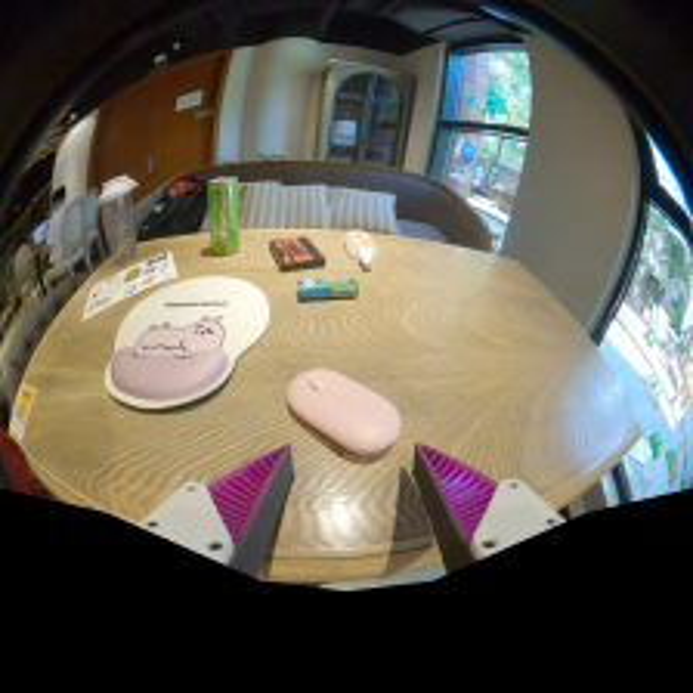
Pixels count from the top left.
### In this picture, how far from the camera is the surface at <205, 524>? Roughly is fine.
Approx. 70mm.

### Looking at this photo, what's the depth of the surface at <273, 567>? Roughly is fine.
Approx. 133mm.

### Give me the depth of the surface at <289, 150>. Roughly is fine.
Approx. 2186mm.

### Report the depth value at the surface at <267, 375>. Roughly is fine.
Approx. 263mm.

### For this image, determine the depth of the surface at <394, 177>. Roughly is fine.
Approx. 1293mm.

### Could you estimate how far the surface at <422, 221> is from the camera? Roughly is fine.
Approx. 1392mm.

